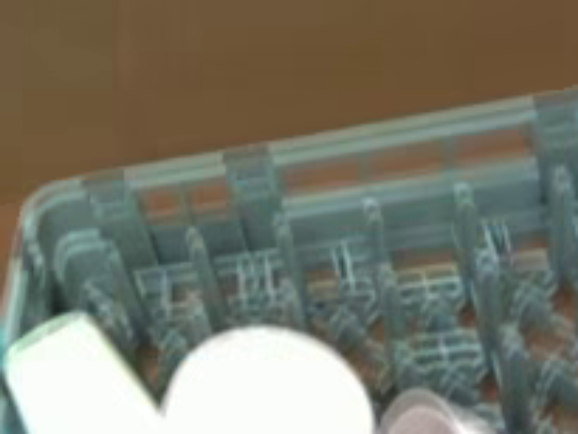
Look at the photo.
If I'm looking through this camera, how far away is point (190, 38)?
66.9 centimeters

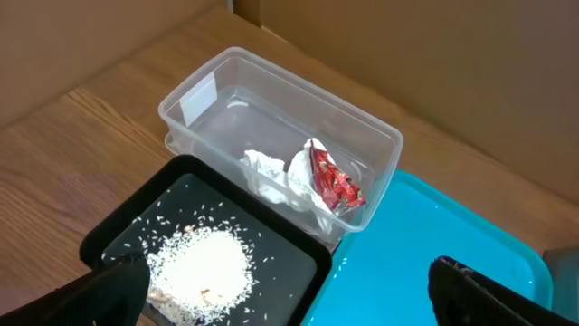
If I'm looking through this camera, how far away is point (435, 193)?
50.4 centimeters

